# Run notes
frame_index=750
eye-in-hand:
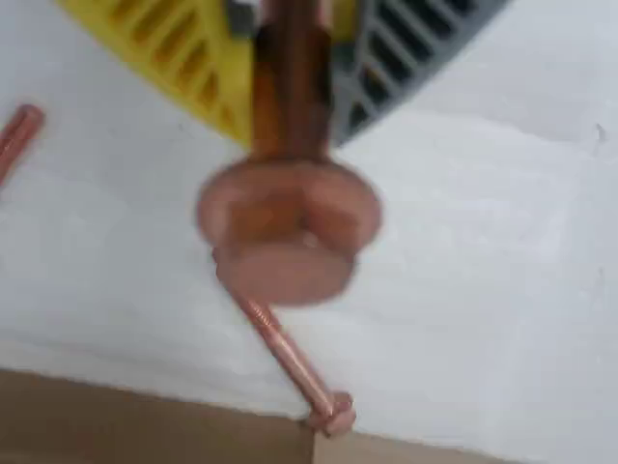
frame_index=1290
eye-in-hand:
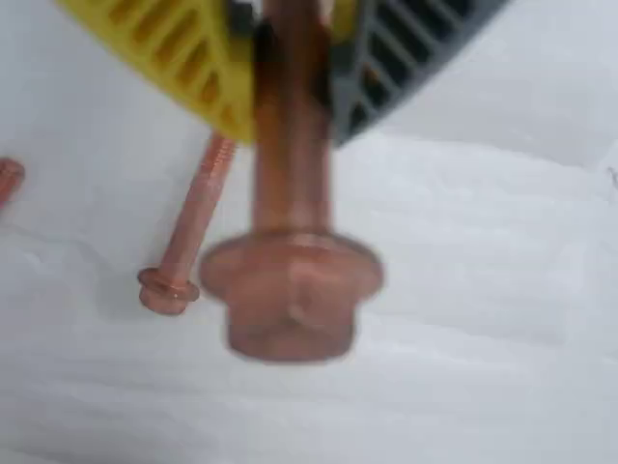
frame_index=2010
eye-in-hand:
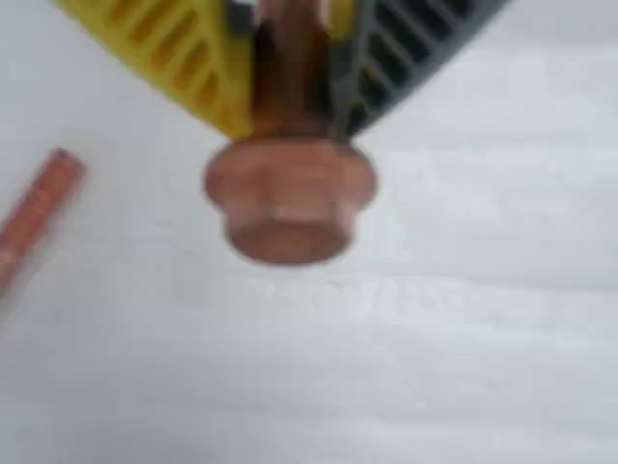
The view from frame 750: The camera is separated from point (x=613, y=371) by 19 cm.
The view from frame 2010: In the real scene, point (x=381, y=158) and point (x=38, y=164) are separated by 19 cm, point to point.
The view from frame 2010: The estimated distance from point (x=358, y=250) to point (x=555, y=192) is 11 cm.
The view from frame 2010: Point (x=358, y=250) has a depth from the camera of 23 cm.
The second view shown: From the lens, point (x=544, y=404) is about 25 cm away.
